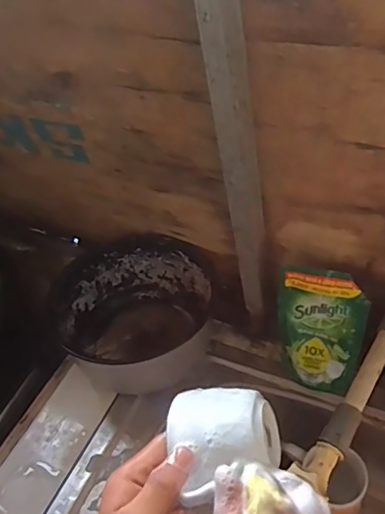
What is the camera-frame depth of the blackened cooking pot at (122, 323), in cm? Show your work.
Opposite edges: (50, 312), (211, 311)
Actual size parallel to the image plane ~ 24.3 cm
Apparent size = sqrt((211 - 50)**2 + (312 - 311)**2) = 161 px
Focal length ~ 510 px
Depth = focal length * actual size / apparent size = 510 * 24.3 / 161 = 77.0 cm
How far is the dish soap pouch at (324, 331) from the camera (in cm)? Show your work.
Opposite edges: (324, 269), (324, 391)
Actual size parallel to the image plane ~ 16.2 cm
Apparent size = 391 - 269 = 122 px
Depth = focal length * actual size / apparent size = 510 * 16.2 / 122 = 67.7 cm
